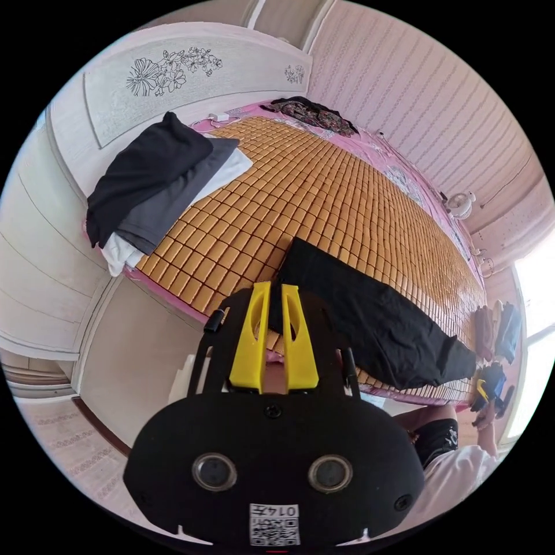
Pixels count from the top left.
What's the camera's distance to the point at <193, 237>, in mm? around 272 millimetres
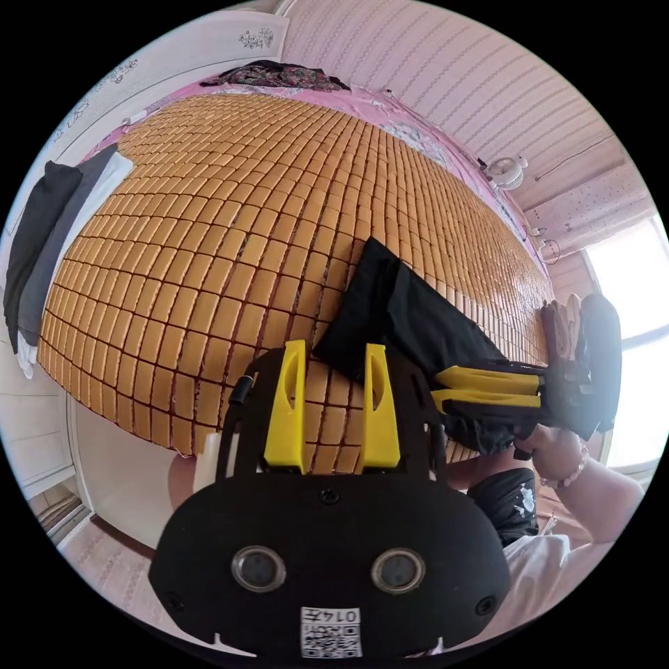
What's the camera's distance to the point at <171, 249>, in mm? around 161 millimetres
